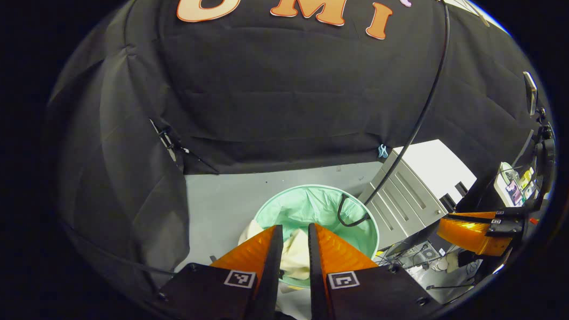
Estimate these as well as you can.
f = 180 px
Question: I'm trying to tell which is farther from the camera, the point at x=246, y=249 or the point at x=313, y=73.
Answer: The more distant is the point at x=313, y=73.

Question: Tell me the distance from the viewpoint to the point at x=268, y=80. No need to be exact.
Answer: The camera is 663 mm from the point at x=268, y=80.

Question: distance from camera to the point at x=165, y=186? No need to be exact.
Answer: Looks like 725 mm.

